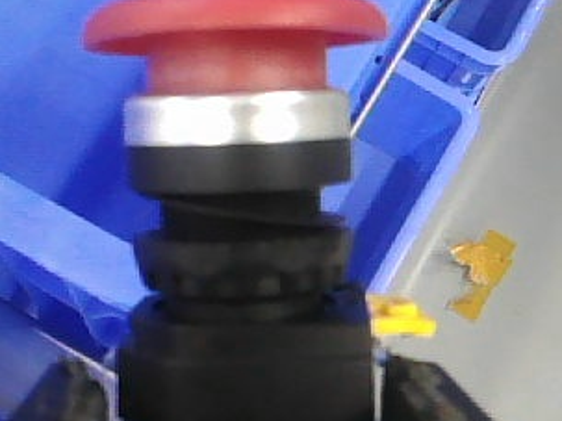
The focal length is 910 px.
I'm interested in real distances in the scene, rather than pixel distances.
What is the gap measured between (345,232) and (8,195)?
130 millimetres

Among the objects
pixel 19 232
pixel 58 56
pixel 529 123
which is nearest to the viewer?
pixel 19 232

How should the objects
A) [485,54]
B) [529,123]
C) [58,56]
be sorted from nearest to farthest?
[58,56]
[485,54]
[529,123]

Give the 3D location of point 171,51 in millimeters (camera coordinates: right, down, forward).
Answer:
(-13, -19, 110)

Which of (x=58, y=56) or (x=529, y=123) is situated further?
(x=529, y=123)

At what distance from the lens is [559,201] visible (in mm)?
1326

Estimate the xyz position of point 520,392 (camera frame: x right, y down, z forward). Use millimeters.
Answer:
(317, 242, 1230)

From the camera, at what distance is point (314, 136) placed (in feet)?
0.363

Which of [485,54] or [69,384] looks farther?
[485,54]

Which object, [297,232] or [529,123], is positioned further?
[529,123]

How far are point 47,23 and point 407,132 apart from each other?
2.058 feet

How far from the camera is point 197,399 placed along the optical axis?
111mm

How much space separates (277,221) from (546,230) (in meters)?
1.254

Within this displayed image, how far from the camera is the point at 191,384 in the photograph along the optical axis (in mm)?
111

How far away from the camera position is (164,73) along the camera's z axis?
0.111 meters

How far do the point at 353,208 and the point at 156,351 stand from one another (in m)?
0.927

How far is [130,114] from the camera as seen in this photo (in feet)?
0.372

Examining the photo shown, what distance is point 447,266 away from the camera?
129.4 centimetres

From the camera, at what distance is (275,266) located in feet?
0.365

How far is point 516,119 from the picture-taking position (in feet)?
4.502

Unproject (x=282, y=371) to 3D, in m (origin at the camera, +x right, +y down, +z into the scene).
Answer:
(0.000, 0.020, 0.112)

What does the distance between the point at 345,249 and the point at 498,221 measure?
1.232 meters

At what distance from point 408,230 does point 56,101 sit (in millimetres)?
492
